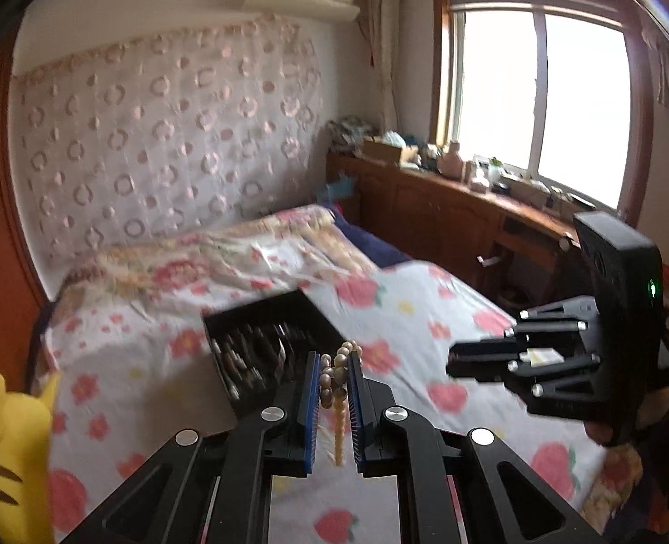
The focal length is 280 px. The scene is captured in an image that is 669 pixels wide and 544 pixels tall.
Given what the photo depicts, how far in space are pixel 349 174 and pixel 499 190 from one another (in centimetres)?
111.2

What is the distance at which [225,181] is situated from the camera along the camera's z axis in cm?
186.0

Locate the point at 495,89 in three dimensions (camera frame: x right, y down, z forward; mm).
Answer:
(1085, -1268, 1367)

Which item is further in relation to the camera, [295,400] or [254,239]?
[254,239]

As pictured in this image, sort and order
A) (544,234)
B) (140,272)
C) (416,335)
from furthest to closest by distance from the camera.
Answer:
(544,234) → (140,272) → (416,335)

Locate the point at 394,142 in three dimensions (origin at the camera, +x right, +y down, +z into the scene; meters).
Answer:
(0.395, -0.862, 1.692)

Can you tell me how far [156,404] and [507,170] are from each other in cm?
200.3

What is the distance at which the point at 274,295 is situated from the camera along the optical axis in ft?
1.096

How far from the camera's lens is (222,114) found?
1.603 m

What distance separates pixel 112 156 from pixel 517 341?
2101 millimetres

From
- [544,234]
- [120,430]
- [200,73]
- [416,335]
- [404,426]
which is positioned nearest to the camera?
[404,426]

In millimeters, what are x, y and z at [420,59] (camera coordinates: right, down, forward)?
(644, -1616, 1587)

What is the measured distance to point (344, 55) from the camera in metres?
1.812

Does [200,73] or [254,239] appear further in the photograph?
[200,73]

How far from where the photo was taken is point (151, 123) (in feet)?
4.417

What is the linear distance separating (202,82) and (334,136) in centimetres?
114.4

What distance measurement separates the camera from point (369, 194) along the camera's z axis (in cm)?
192.9

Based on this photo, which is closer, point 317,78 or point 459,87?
point 459,87

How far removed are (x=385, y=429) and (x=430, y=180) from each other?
63.33 inches

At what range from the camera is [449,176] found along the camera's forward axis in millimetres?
1595

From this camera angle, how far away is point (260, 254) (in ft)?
3.370

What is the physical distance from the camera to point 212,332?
301 millimetres

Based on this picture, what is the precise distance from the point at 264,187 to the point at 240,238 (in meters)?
0.967
